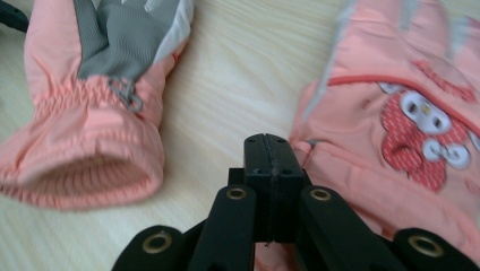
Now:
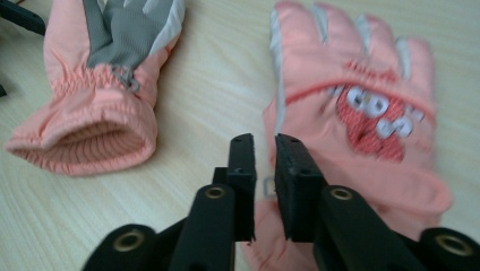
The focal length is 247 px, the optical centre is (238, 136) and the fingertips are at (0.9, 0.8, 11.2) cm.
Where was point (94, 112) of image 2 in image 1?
[86, 143]
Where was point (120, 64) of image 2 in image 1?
[118, 76]
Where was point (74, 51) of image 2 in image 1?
[61, 57]
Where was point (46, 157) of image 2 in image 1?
[27, 190]
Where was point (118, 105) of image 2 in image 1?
[117, 132]
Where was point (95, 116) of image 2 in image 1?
[88, 149]
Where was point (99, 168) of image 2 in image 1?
[92, 202]
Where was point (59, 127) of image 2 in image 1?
[41, 160]
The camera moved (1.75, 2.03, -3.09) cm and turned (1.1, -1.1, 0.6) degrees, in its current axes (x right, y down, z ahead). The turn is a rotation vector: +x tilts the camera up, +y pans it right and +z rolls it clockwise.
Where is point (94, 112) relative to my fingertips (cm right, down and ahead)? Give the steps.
In image 1: (86, 143)
Lens distortion: small
Corrected for the turn = (86, 143) rotated by (-1.1, 1.1, -0.6) degrees = (92, 149)
Parallax in y = 149 − 112 = 37 px
Pixels from centre = 149 − 136 = 13 px
Depth = (focal length × move down − pixels from centre × move ahead) / parallax = (247 × 2.03 − 13 × (-3.09)) / 37 = (501.41 − (-40.17)) / 37 = 541.58 / 37 = 14.6 cm
Right of the camera = (x − centre x) × depth / focal length = (94 − 238) × 14.6 / 247 = -8.5 cm
Down from the camera = (y − centre y) × depth / focal length = (112 − 136) × 14.6 / 247 = -1.4 cm
From the fingertips = (right, down, depth) − fingertips = (-8.5, -1.4, 14.6) − (0.9, 0.8, 11.2) = (-9.4, -2.2, 3.4) cm
Would closing now pinch that exact spot? no
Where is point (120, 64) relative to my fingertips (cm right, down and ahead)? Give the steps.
In image 1: (118, 76)
Lens distortion: small
Corrected for the turn = (118, 76) rotated by (-1.1, 1.1, -0.6) degrees = (124, 83)
Parallax in y = 83 − 64 = 19 px
Pixels from centre = 83 − 136 = -53 px
Depth = (focal length × move down − pixels from centre × move ahead) / parallax = (247 × 2.03 − (-53) × (-3.09)) / 19 = (501.41 − 163.77) / 19 = 337.64 / 19 = 17.8 cm
Right of the camera ≈ -8.6 cm
Down from the camera ≈ -5.2 cm
From the fingertips = (right, down, depth) − fingertips = (-8.6, -5.2, 17.8) − (0.9, 0.8, 11.2) = (-9.5, -6.0, 6.6) cm
Would closing now pinch that exact spot? no
